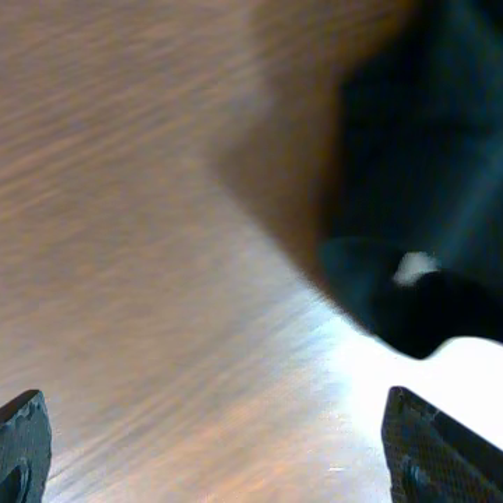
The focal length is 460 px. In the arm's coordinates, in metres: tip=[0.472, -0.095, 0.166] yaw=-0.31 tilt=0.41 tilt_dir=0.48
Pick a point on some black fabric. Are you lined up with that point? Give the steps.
Black fabric: at (474, 106)
Spot straight below the gripper: (127, 261)
Gap right in the picture ~ 0.192 m
Gap up in the picture ~ 0.090 m
Picture right, in the arm's axes = (cos(yaw), sin(yaw)) = (cos(-0.31), sin(-0.31)) = (0.952, -0.305)
Picture up, in the arm's axes = (-sin(yaw), cos(yaw)) = (0.305, 0.952)
Move = gap right * picture right + gap up * picture up = 0.192 * (0.952, -0.305) + 0.090 * (0.305, 0.952) = (0.210, 0.027) m
Target = tip + move = (0.472, -0.095) + (0.210, 0.027) = (0.682, -0.068) m
Distance to move = sqrt(0.210**2 + 0.027**2) = 0.212 m
Lined up (within 0.02 m)? 0.212 >= 0.02, so no
